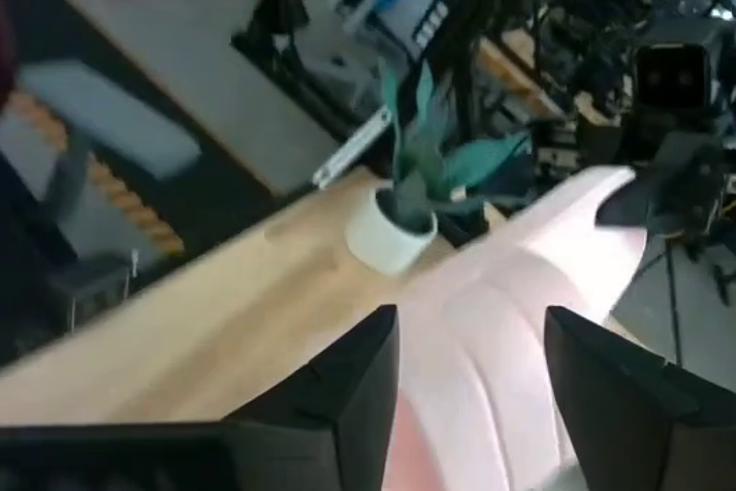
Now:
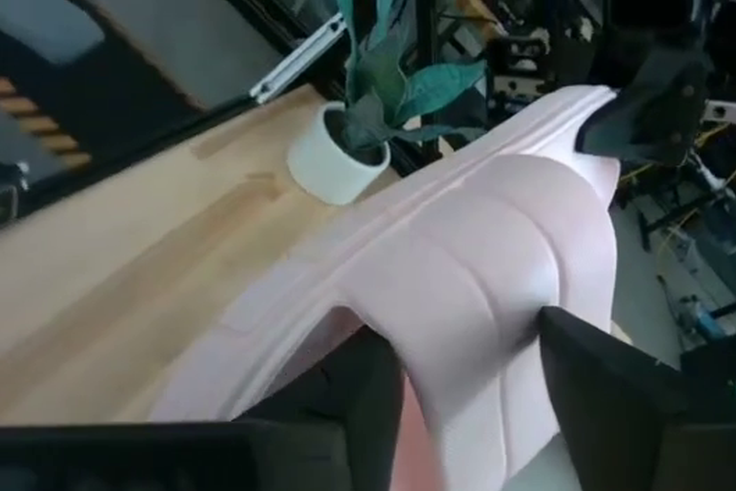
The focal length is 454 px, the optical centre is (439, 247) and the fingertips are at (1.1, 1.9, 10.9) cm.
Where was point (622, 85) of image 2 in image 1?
[643, 164]
